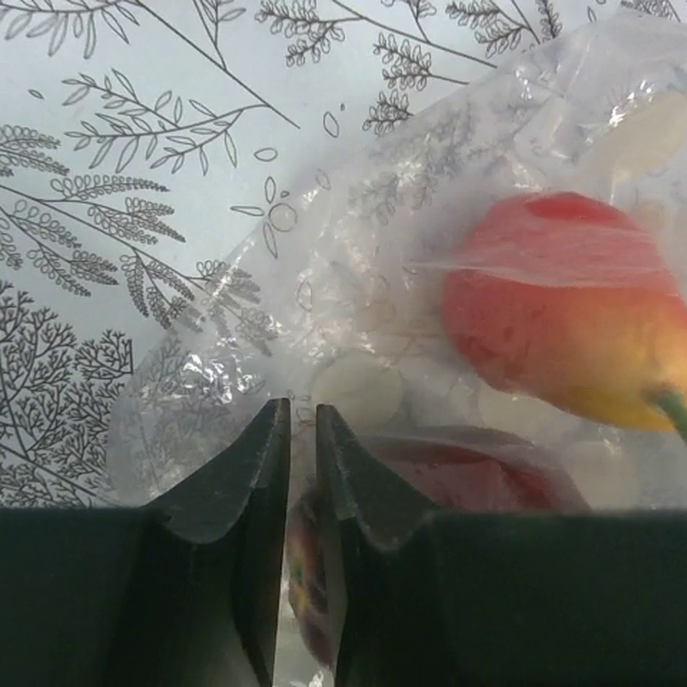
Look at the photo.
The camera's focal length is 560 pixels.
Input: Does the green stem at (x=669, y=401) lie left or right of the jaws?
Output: right
